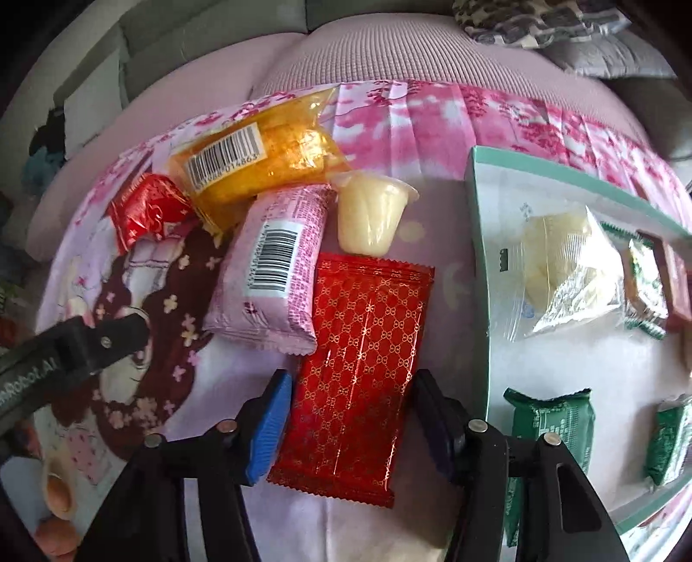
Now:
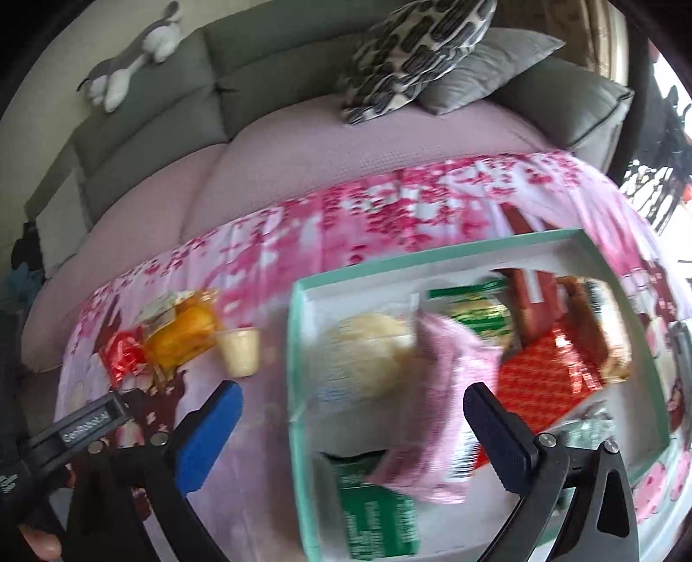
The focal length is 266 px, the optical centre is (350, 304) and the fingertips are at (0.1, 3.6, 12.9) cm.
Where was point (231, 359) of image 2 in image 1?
[359, 219]
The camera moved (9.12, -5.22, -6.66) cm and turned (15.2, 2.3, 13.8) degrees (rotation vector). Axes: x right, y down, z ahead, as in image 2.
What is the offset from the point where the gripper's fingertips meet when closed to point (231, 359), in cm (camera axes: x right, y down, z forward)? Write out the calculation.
Same point in image 1: (359, 219)
Lens distortion: too large to triangulate
Depth ≈ 19.6 cm
Right of the camera ≈ -9.6 cm
Down from the camera ≈ 4.4 cm
Offset = (right, down, depth) - fingertips = (-9.6, 4.4, 19.6) - (0.1, 3.6, 12.9) = (-9.7, 0.8, 6.7) cm
If I closed now, would that point be between the fingertips? no
